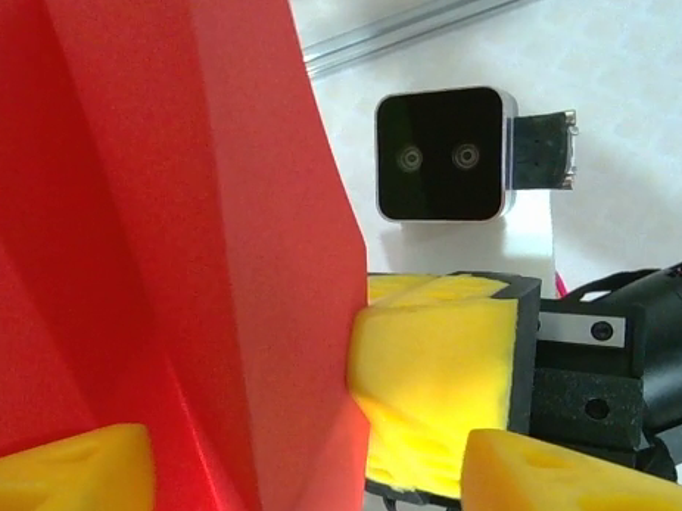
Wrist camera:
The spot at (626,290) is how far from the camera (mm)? 240 mm
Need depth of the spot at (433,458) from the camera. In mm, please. 124 mm
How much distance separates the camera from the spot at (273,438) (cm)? 10 cm
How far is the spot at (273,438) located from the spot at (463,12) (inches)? 30 in
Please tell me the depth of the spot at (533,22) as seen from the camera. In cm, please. 76 cm
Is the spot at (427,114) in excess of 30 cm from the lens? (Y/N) N
